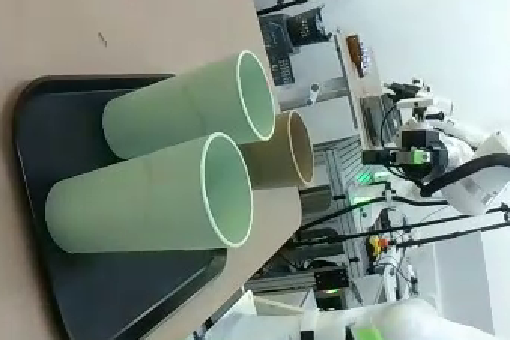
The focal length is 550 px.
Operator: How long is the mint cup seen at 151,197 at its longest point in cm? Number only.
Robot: 16.8
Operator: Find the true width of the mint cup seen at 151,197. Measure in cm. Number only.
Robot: 7.4
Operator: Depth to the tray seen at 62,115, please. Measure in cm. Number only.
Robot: 47.3
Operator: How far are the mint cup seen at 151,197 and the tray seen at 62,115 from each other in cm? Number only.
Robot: 14.0
